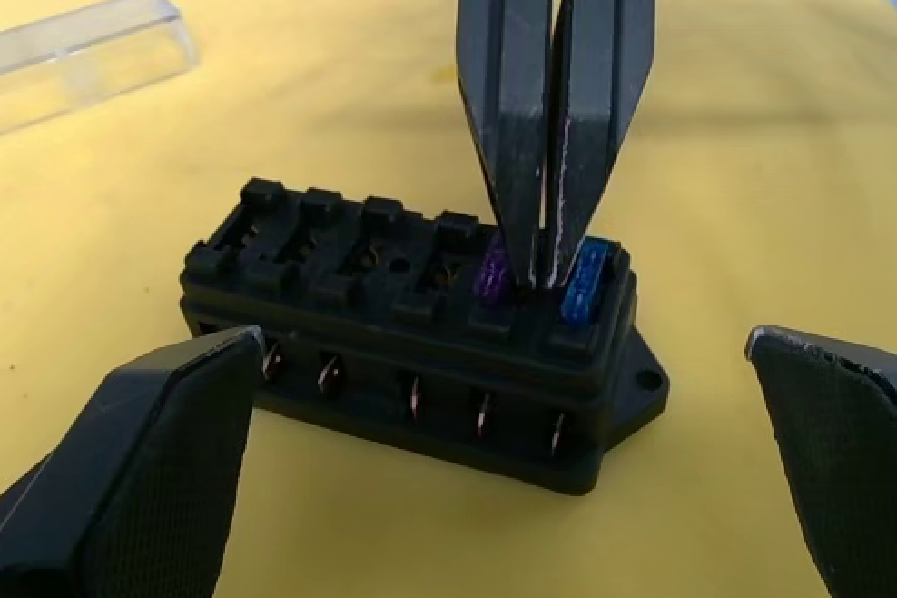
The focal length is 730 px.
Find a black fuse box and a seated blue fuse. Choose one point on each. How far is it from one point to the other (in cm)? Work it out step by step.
Black fuse box: at (385, 351), depth ≈ 13.9 cm
Seated blue fuse: at (581, 291), depth ≈ 13.2 cm
Gap in the image plane ≈ 3.8 cm
Depth gap = 13.9 − 13.2 = 0.7 cm
Straight-line distance = √(gap in the image plane² + depth gap²) = √(3.8² + 0.7²) = 3.9 cm
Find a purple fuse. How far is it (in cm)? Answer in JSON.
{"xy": [494, 282], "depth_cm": 13.6}
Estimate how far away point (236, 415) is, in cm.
9.2
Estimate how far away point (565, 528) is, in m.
0.13
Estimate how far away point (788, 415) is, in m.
0.09
